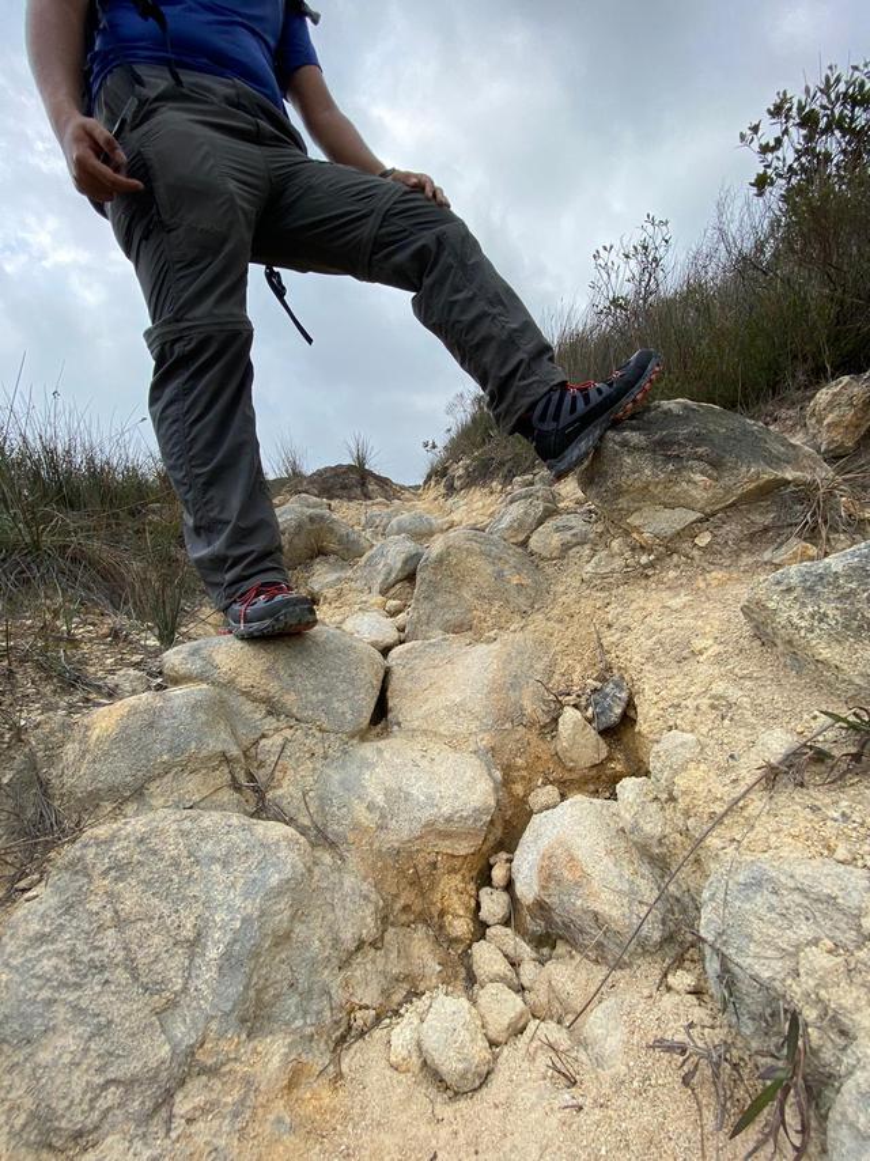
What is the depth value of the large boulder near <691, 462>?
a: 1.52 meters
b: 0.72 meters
a
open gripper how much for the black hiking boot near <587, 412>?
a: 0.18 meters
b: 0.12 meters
b
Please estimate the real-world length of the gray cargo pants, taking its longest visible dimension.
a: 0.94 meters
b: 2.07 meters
a
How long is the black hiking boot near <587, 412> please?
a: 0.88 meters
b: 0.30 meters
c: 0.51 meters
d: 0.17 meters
b
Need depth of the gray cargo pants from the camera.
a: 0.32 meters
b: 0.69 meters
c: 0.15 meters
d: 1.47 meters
d
